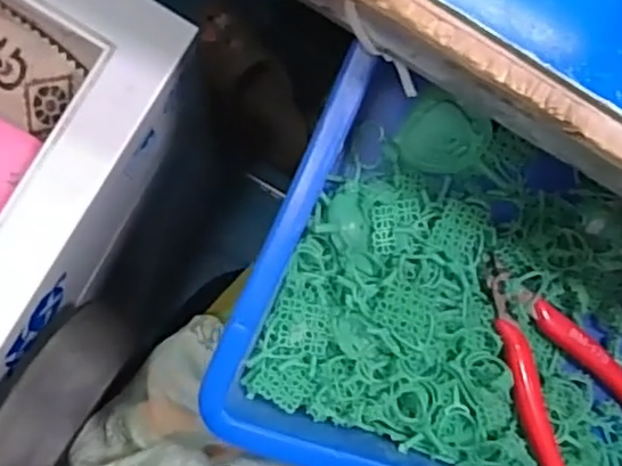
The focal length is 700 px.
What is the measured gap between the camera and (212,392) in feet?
1.057

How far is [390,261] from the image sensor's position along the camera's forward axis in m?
0.365

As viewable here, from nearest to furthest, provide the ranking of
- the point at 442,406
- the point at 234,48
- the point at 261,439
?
the point at 261,439 → the point at 442,406 → the point at 234,48

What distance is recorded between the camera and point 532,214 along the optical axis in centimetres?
37.3

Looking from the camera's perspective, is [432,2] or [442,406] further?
[442,406]

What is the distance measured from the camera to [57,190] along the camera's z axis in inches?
15.07

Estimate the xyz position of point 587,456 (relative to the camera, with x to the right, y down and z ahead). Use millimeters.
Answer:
(149, 120, 372)

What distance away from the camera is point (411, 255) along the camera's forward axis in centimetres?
36.5

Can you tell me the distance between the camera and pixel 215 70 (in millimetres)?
914

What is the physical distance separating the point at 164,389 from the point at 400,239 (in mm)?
170

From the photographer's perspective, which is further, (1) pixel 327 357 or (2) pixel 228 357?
(1) pixel 327 357

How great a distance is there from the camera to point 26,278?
38.0 centimetres

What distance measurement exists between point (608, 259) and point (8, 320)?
0.326m

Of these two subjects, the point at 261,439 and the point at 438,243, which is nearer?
the point at 261,439

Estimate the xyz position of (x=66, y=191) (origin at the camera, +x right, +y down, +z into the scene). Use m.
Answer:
(-0.134, -0.022, 0.383)

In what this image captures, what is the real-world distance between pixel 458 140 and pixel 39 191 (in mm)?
227

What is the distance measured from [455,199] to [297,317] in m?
0.102

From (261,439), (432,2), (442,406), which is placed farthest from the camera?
(442,406)

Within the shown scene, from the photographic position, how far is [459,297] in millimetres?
364

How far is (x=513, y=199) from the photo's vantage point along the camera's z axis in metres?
0.373

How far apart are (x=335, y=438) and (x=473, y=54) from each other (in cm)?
19.3

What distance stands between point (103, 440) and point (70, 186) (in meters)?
0.161

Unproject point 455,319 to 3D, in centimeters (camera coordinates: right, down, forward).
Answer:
(7.5, 4.5, 36.1)
